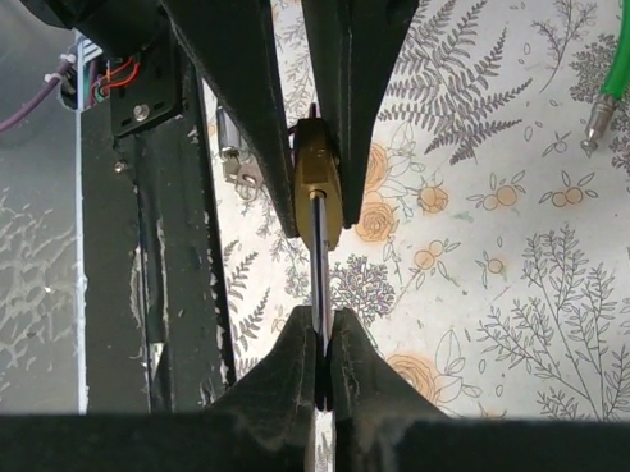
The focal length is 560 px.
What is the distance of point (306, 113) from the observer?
1.341ft

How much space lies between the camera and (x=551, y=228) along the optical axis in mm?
307

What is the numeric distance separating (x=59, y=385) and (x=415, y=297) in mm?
283

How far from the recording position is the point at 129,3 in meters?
0.466

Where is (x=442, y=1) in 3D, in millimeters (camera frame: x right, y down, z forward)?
(89, -163, 386)

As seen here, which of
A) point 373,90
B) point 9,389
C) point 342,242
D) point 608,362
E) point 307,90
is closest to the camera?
point 373,90

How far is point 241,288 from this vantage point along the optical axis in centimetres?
38.3

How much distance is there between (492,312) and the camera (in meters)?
0.306

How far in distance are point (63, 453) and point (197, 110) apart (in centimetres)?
44.7

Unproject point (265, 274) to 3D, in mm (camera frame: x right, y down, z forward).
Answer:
(-33, 26, 378)

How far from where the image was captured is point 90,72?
0.534 meters

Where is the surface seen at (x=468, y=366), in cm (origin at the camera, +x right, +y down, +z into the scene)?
(8.5, 7.2, 30.3)

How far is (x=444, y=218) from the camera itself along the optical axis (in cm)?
33.6

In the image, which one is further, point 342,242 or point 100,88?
point 100,88

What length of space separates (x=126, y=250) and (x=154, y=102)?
0.127 metres

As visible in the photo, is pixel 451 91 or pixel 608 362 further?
pixel 451 91

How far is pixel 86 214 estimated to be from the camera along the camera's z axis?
1.539 feet

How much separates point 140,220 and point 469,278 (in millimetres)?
261

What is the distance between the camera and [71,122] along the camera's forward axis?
0.520m

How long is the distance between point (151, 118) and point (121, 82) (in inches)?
2.29

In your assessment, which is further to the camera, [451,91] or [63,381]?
[63,381]

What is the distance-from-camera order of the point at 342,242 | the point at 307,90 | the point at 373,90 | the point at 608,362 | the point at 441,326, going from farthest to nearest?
the point at 307,90
the point at 342,242
the point at 441,326
the point at 608,362
the point at 373,90

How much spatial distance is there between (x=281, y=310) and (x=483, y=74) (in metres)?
0.201
